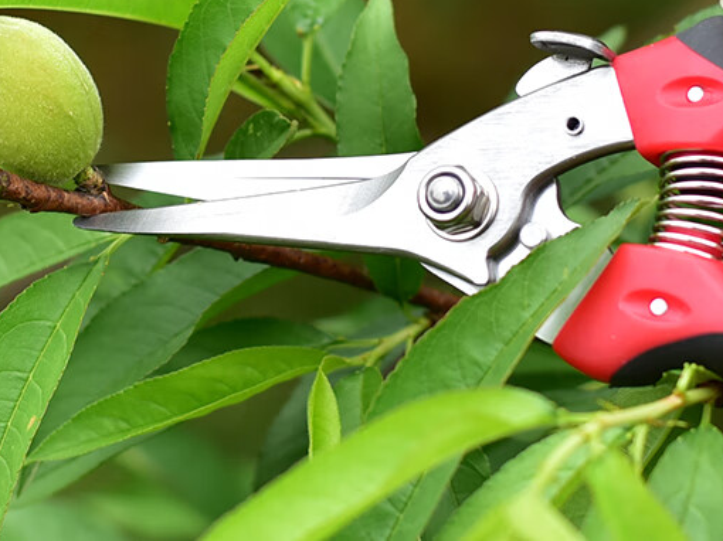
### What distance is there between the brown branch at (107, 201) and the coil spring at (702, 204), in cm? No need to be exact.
9

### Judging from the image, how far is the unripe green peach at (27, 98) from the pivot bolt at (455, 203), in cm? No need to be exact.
7

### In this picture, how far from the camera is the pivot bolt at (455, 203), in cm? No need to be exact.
27

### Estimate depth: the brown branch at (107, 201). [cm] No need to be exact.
28

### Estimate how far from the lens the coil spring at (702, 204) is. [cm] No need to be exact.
27

